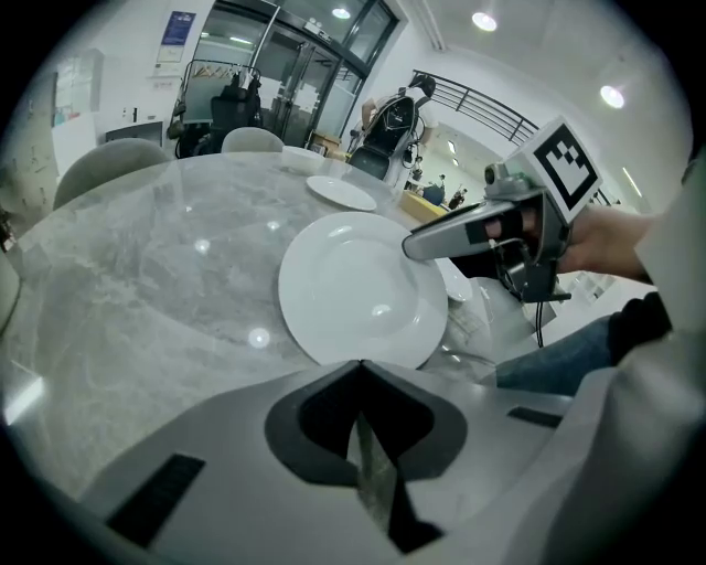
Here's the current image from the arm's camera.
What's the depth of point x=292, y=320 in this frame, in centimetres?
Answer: 11.0 centimetres
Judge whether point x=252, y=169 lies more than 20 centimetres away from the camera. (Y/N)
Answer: Y
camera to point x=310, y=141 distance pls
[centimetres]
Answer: 278.8 centimetres
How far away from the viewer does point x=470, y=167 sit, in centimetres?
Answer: 334.7 centimetres
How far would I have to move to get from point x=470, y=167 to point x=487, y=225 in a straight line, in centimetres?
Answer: 522.0 centimetres
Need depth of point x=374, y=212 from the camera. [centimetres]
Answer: 33.3 centimetres
